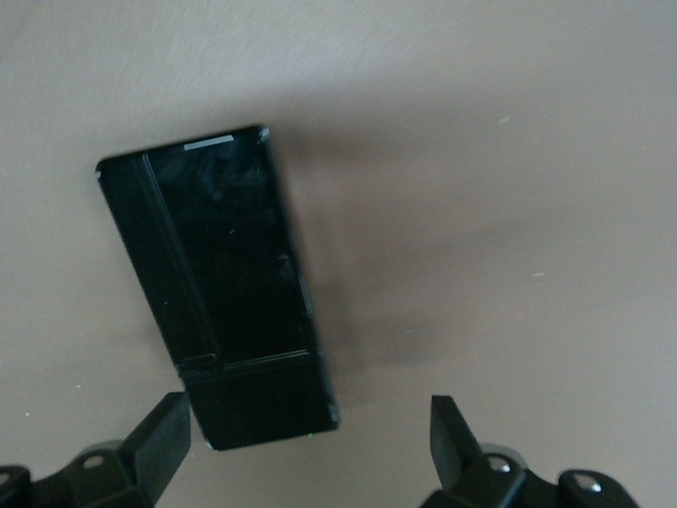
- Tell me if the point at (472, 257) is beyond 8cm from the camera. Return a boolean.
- True
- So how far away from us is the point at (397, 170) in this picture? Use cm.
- Maybe 18.0cm.
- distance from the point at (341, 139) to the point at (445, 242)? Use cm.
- Roughly 6.9cm.
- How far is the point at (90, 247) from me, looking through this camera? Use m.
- Depth: 0.181m.
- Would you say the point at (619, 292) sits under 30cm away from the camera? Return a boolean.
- True
